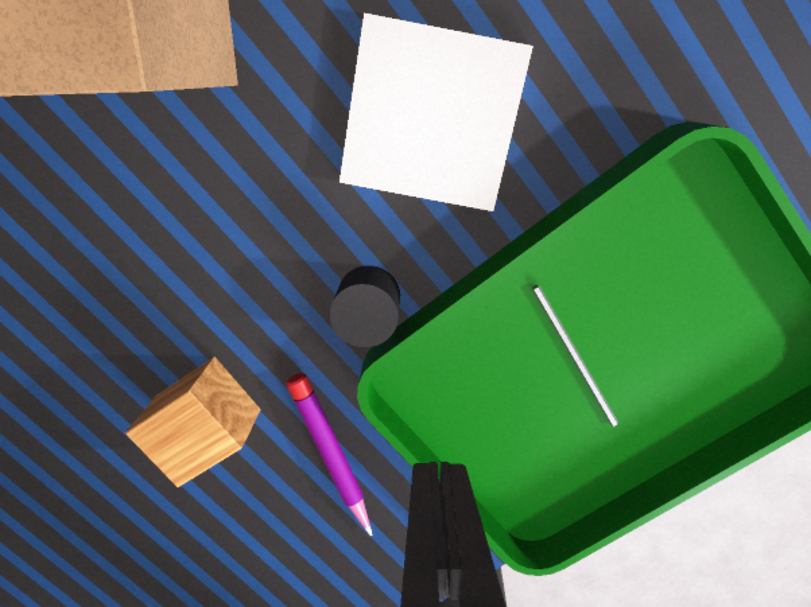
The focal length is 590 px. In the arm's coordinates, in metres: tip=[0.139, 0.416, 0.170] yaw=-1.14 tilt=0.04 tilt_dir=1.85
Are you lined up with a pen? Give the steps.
Pen: pixel (328, 446)
Spot straight below the gripper: (432, 287)
Offset right in the picture ≈ -0.048 m
Offset up in the picture ≈ -0.077 m
Picture right, in the arm's axes = (cos(yaw), sin(yaw)) = (cos(-1.14), sin(-1.14)) = (0.418, -0.909)
Picture up, in the arm's axes = (-sin(yaw), cos(yaw)) = (0.909, 0.418)
Move = offset right · picture right + offset up · picture up = -0.048 · (0.418, -0.909) + (-0.077) · (0.909, 0.418) = (-0.090, 0.011) m
Target = tip + move = (0.139, 0.416) + (-0.090, 0.011) = (0.049, 0.427) m
Distance to move = √((-0.090)² + 0.011²) = 0.091 m
Lined up (within 0.02 m)? 0.091 ≥ 0.02, so no
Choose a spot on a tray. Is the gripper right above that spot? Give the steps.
Tray: pixel (654, 330)
Spot straight below the gripper: (432, 287)
Offset right in the picture ≈ 0.097 m
Offset up in the picture ≈ -0.016 m
Picture right, in the arm's axes = (cos(yaw), sin(yaw)) = (cos(-1.14), sin(-1.14)) = (0.418, -0.909)
Picture up, in the arm's axes = (-sin(yaw), cos(yaw)) = (0.909, 0.418)
Move = offset right · picture right + offset up · picture up = 0.097 · (0.418, -0.909) + (-0.016) · (0.909, 0.418) = (0.026, -0.095) m
Target = tip + move = (0.139, 0.416) + (0.026, -0.095) = (0.165, 0.321) m
Distance to move = √(0.026² + (-0.095)²) = 0.098 m
Lined up (within 0.02 m)? 0.098 ≥ 0.02, so no
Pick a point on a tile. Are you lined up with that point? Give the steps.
Tile: pixel (433, 112)
Spot straight below the gripper: (432, 287)
Offset right in the picture ≈ -0.003 m
Offset up in the picture ≈ 0.075 m
Picture right, in the arm's axes = (cos(yaw), sin(yaw)) = (cos(-1.14), sin(-1.14)) = (0.418, -0.909)
Picture up, in the arm's axes = (-sin(yaw), cos(yaw)) = (0.909, 0.418)
Move = offset right · picture right + offset up · picture up = -0.003 · (0.418, -0.909) + 0.075 · (0.909, 0.418) = (0.067, 0.034) m
Target = tip + move = (0.139, 0.416) + (0.067, 0.034) = (0.206, 0.450) m
Distance to move = √(0.067² + 0.034²) = 0.075 m
Lined up (within 0.02 m)? 0.075 ≥ 0.02, so no
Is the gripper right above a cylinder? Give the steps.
Cylinder: pixel (365, 307)
Spot straight below the gripper: (432, 287)
Offset right in the picture ≈ -0.028 m
Offset up in the picture ≈ 0.000 m
Picture right, in the arm's axes = (cos(yaw), sin(yaw)) = (cos(-1.14), sin(-1.14)) = (0.418, -0.909)
Picture up, in the arm's axes = (-sin(yaw), cos(yaw)) = (0.909, 0.418)
Move = offset right · picture right + offset up · picture up = -0.028 · (0.418, -0.909) + 0.000 · (0.909, 0.418) = (-0.012, 0.025) m
Target = tip + move = (0.139, 0.416) + (-0.012, 0.025) = (0.127, 0.441) m
Distance to move = √((-0.012)² + 0.025²) = 0.028 m
Lined up (within 0.02 m)? 0.028 ≥ 0.02, so no
